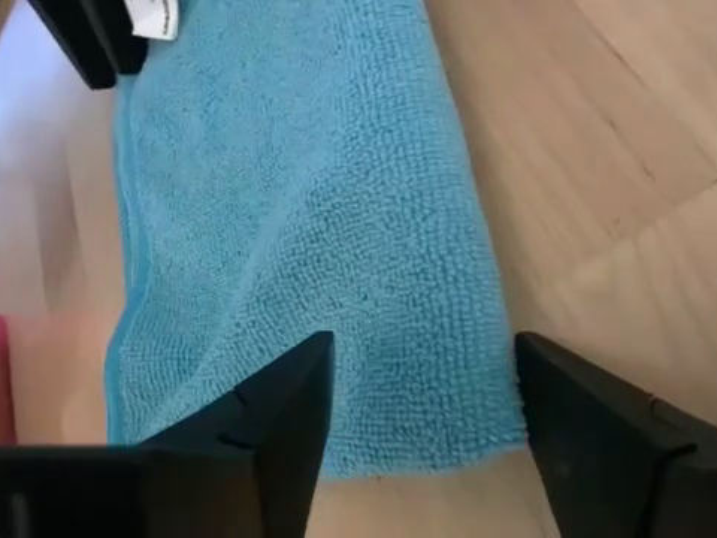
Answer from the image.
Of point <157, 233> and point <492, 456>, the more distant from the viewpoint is point <157, 233>.
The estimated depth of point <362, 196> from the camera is 120 millimetres.
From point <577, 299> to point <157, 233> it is 150 millimetres.
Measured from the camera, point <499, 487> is 100 millimetres away.
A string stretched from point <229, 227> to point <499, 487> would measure 110 millimetres.
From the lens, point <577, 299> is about 93 millimetres away.
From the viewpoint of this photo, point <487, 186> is 109 millimetres away.
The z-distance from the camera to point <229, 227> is 159 millimetres.
